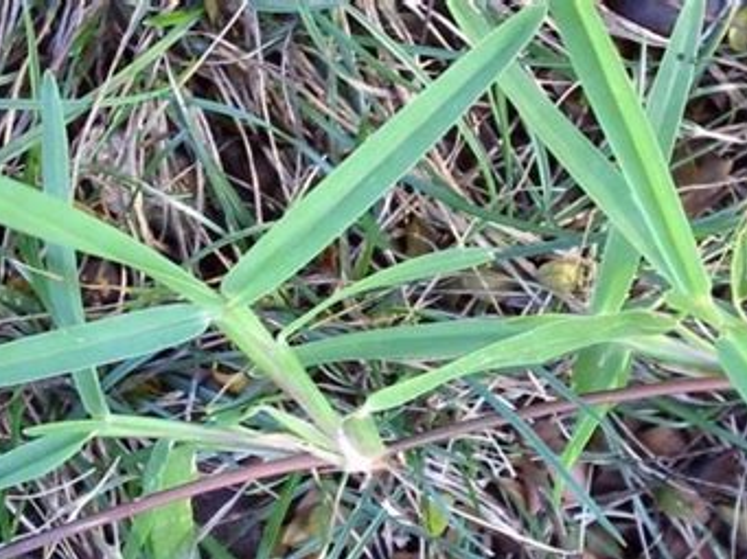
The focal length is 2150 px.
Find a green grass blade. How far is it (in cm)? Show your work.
Pixel: (60, 253)
Opposite edges: (47, 73), (95, 415)
Size in pixels = √((95 − 47)² + (415 − 73)²) = 345 px
Physical size ≈ 7.3 cm
Depth = focal length × physical size ÷ size in pixels = 2150 × 7.3 ÷ 345 = 45.5 cm
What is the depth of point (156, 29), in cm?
53.6
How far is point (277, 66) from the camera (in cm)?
54.3
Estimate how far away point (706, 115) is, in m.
0.555
